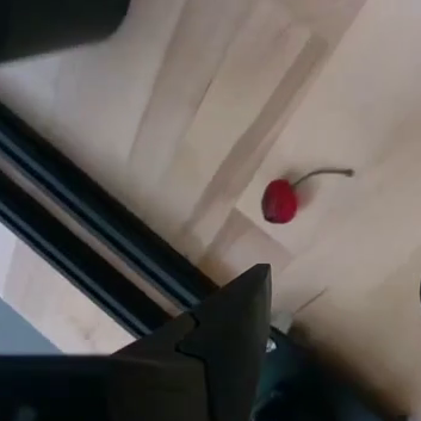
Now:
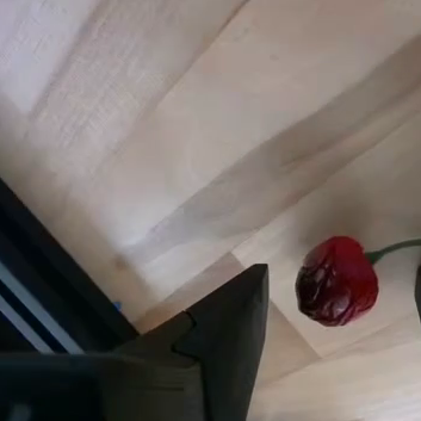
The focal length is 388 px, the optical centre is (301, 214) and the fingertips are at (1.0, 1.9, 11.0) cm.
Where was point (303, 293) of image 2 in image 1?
[264, 211]
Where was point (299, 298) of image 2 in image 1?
[263, 213]
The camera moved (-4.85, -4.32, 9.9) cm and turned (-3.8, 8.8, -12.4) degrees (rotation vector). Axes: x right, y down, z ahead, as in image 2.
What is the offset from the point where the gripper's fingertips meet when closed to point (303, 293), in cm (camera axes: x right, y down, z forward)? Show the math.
In image 1: (264, 211)
Lens distortion: small
Without the rotation = (264, 211) rotated by (3.8, -8.8, 12.4) degrees = (207, 170)
Shift in y = 170 - 293 = -123 px
Pixels from centre = 170 - 214 = -44 px
Depth = (focal length · move down - pixels from centre · move ahead) / shift = (388 · (-4.32) - (-44) · 9.9) / (-123) = (-1676.16 - (-435.6)) / (-123) = -1240.56 / (-123) = 10.1 cm
Right of the camera = (x - centre x) · depth / focal length = (303 - 301) · 10.1 / 388 = 0.1 cm
Down from the camera = (y - centre y) · depth / focal length = (293 - 214) · 10.1 / 388 = 2.1 cm
Offset = (right, down, depth) - fingertips = (0.1, 2.1, 10.1) - (1.0, 1.9, 11.0) = (-0.9, 0.2, -0.9) cm
Is that point where the fingertips would close? yes
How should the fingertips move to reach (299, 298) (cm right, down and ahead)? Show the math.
In image 1: (263, 213)
Lens distortion: small
Without the rotation = (263, 213) rotated by (3.8, -8.8, 12.4) degrees = (206, 172)
Shift in y = 172 - 298 = -126 px
Pixels from centre = 172 - 214 = -42 px
Depth = (focal length · move down - pixels from centre · move ahead) / shift = (388 · (-4.32) - (-42) · 9.9) / (-126) = (-1676.16 - (-415.8)) / (-126) = -1260.36 / (-126) = 10.0 cm
Right of the camera = (x - centre x) · depth / focal length = (299 - 301) · 10.0 / 388 = -0.1 cm
Down from the camera = (y - centre y) · depth / focal length = (298 - 214) · 10.0 / 388 = 2.2 cm
Offset = (right, down, depth) - fingertips = (-0.1, 2.2, 10.0) - (1.0, 1.9, 11.0) = (-1.1, 0.3, -1.0) cm
Is that point where the fingertips would close? yes
